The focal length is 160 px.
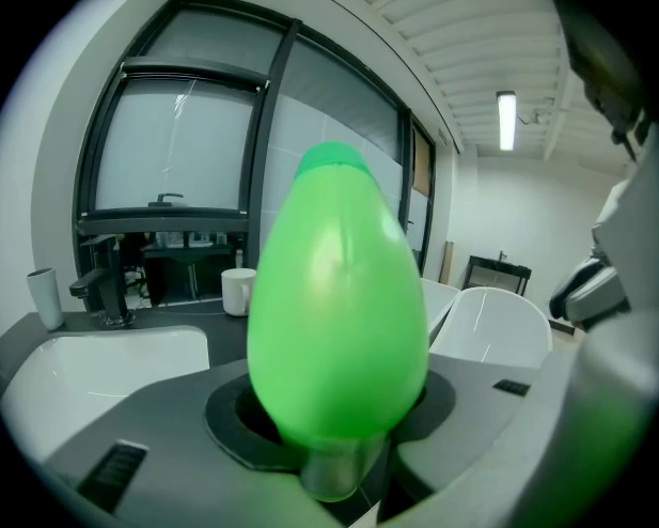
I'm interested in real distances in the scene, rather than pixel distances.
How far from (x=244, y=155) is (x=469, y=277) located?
3.521 meters

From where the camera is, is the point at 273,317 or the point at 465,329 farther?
the point at 465,329

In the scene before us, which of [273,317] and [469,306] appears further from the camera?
[469,306]

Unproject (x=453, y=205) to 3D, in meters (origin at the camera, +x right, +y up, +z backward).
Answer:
(1.915, 0.900, -2.059)

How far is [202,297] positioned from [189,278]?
0.425 ft

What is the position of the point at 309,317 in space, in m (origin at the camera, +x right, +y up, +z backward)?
(-0.008, -0.021, -0.060)

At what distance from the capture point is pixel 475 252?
2.257 metres

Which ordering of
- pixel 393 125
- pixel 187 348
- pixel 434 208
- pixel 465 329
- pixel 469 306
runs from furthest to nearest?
pixel 434 208 > pixel 393 125 > pixel 469 306 > pixel 465 329 > pixel 187 348

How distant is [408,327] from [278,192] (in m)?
0.997

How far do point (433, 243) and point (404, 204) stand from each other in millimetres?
1025

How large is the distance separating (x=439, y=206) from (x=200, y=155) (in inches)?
111.93

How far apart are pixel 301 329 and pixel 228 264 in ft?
3.000

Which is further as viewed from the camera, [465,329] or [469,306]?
[469,306]

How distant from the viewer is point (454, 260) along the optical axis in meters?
2.515

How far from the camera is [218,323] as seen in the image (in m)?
0.281

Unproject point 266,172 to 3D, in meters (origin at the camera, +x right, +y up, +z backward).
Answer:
(-0.357, 0.520, -0.811)

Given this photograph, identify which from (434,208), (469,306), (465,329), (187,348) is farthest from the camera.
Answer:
(434,208)

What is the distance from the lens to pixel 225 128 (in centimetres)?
60.0

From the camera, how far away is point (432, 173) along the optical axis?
6.887 feet

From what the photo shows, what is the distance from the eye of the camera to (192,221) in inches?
23.14

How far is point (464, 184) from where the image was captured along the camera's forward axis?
2.178m

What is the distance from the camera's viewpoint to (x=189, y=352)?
19.5 cm

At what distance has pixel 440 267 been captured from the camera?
88.15 inches
